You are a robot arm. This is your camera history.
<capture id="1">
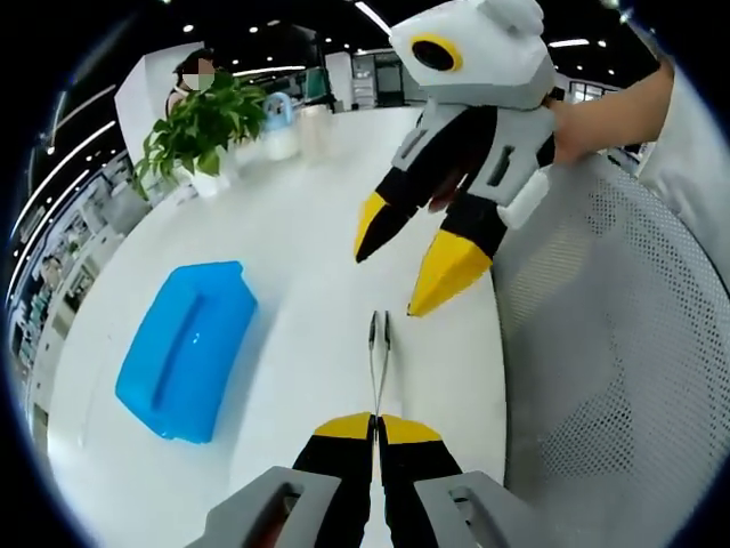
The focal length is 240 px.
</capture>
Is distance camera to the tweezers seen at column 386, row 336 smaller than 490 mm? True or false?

true

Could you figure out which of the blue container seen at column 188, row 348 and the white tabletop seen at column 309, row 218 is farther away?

the white tabletop

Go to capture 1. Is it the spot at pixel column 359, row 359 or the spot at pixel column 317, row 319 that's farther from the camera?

The spot at pixel column 317, row 319 is further.

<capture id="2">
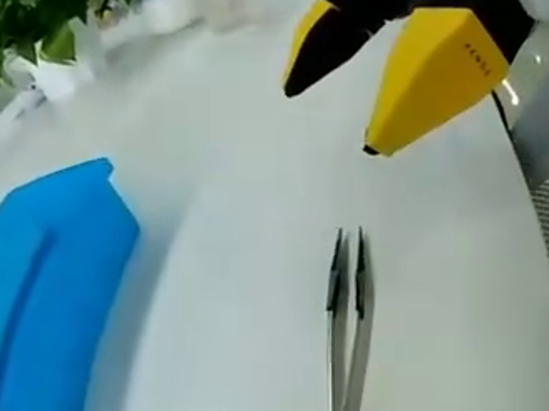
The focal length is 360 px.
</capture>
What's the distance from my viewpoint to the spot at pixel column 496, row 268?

Maybe 144 mm.

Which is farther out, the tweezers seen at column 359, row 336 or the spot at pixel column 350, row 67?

the spot at pixel column 350, row 67

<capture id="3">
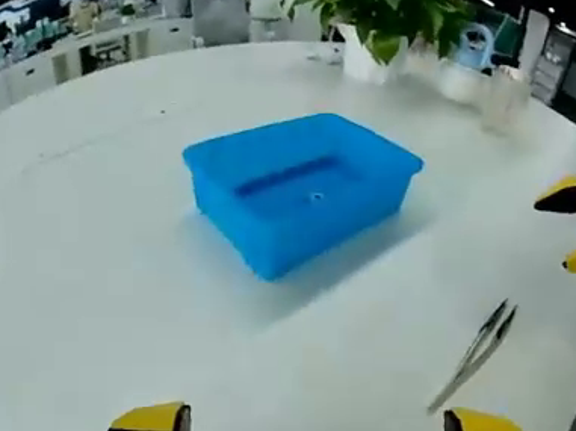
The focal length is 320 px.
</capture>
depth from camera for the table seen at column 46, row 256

That's 222 mm.

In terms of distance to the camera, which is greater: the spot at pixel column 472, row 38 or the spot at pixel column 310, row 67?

Looks like the spot at pixel column 310, row 67.

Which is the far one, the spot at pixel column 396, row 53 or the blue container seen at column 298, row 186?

The spot at pixel column 396, row 53 is further.

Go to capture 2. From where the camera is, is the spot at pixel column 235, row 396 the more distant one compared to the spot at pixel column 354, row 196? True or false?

false

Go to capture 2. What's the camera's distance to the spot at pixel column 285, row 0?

The camera is 591 mm from the spot at pixel column 285, row 0.

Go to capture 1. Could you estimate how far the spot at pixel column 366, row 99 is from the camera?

Estimated at 4103 mm.

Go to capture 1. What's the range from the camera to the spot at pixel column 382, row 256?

Depth: 262 mm.

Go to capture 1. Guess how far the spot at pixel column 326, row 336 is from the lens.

204 mm.

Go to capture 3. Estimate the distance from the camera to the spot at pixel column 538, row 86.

Somewhere near 3974 mm.

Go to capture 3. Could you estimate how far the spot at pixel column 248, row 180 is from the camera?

Roughly 298 mm from the viewpoint.

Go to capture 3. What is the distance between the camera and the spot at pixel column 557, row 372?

The spot at pixel column 557, row 372 sits about 155 mm away.

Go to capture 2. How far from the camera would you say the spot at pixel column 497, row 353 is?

It's roughly 116 mm from the lens.

